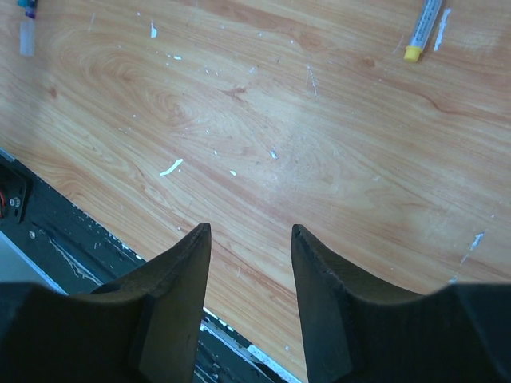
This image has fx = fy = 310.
**how far left-right is the cap relative to the hand
Round it. Tell me briefly.**
Should be 0.11 m to the right.

**Determine the axial distance between the fingertips and the cap. Round it. Tell me briefly.**
The cap: 0.12 m.

